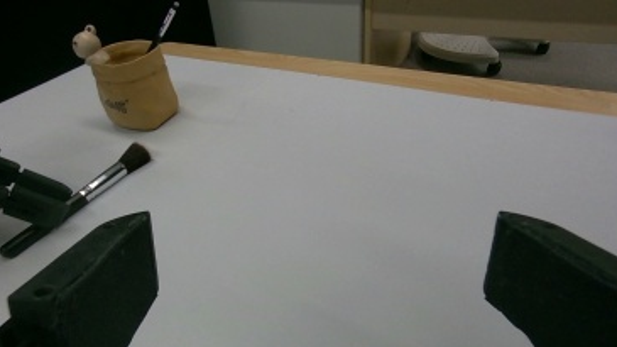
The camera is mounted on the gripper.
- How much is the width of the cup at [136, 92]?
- 7.5 centimeters
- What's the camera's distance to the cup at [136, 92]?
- 38.0 centimeters
